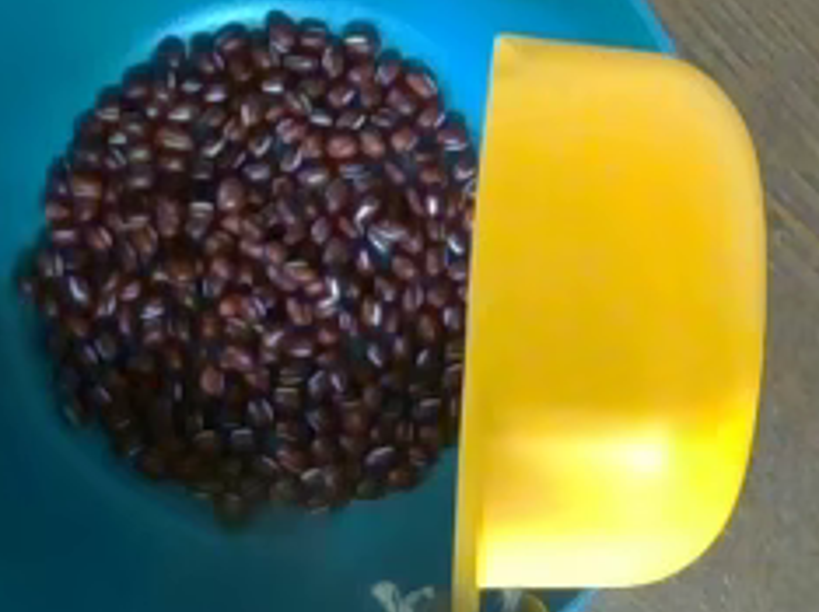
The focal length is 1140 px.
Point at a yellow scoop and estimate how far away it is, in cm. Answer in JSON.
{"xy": [614, 344], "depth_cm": 9.3}
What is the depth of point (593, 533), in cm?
9.6
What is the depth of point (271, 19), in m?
0.26
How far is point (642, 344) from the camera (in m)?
0.09
